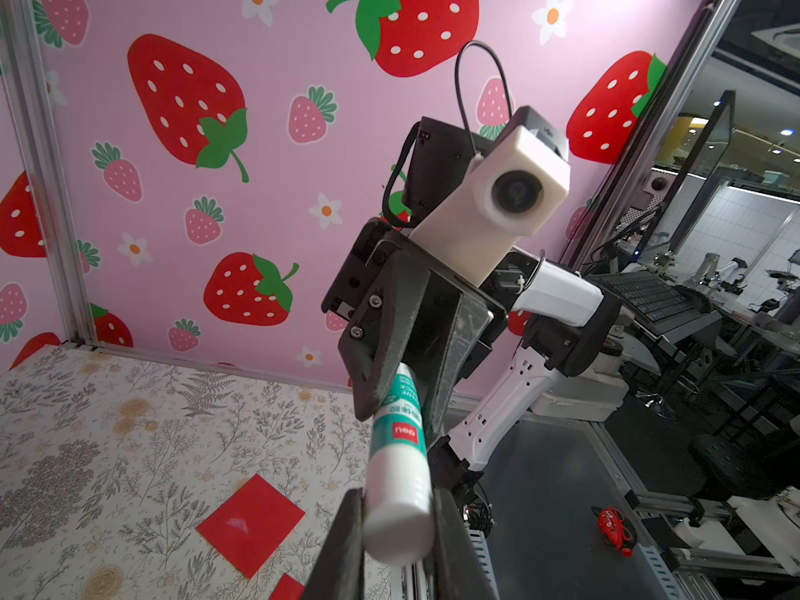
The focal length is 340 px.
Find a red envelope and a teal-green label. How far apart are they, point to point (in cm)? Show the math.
Red envelope: at (256, 517), depth ≈ 50.6 cm
Teal-green label: at (396, 428), depth ≈ 11.1 cm
Difference in the image plane ≈ 34.1 cm
Depth difference = 50.6 - 11.1 = 39.5 cm
Distance = √(difference in the image plane² + depth difference²) = √(34.1² + 39.5²) = 52.2 cm
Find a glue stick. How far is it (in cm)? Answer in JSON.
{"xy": [399, 523], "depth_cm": 8.1}
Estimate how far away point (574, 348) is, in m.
0.43
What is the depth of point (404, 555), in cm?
8.3
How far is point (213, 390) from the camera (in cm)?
67.0
